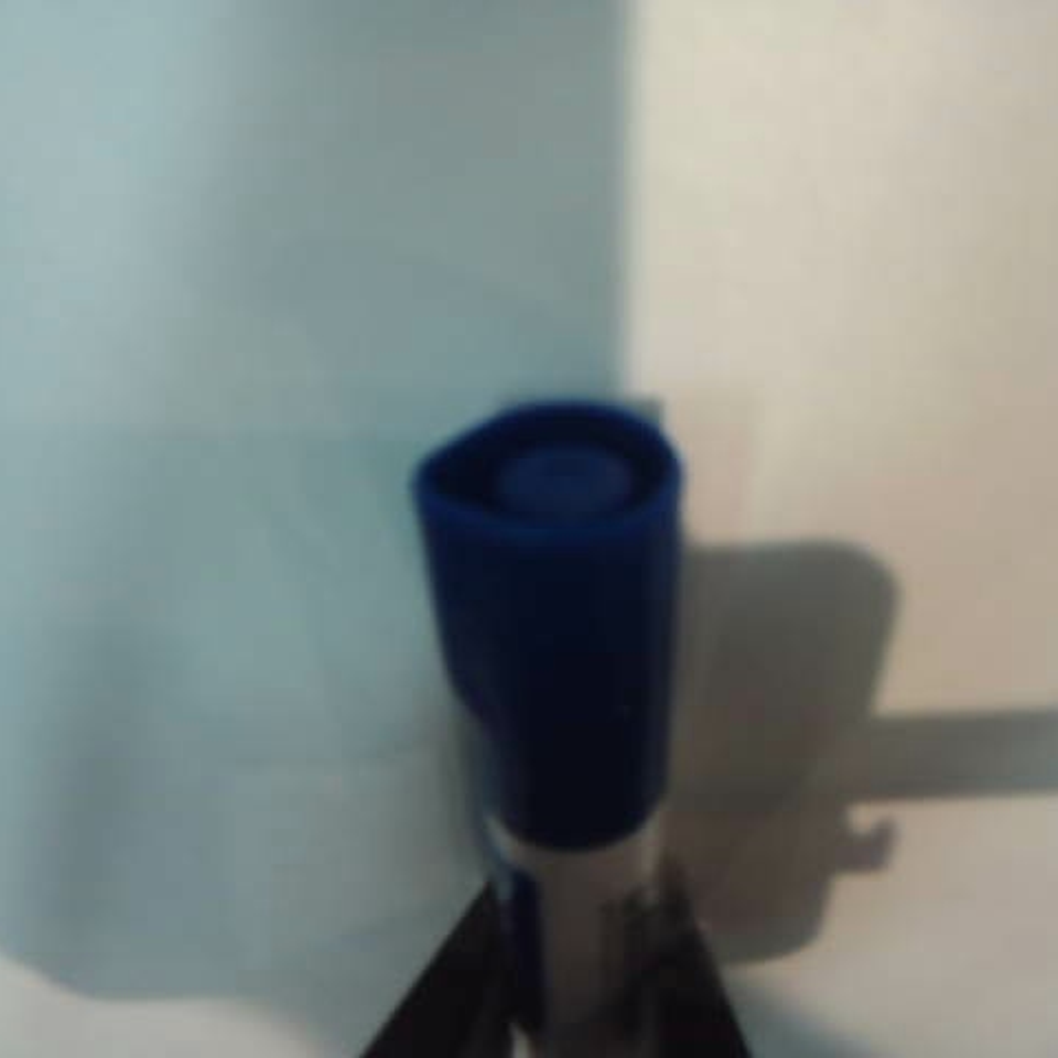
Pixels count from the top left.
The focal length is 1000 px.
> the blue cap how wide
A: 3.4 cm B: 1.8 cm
B
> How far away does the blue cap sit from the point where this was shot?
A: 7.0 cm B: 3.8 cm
A
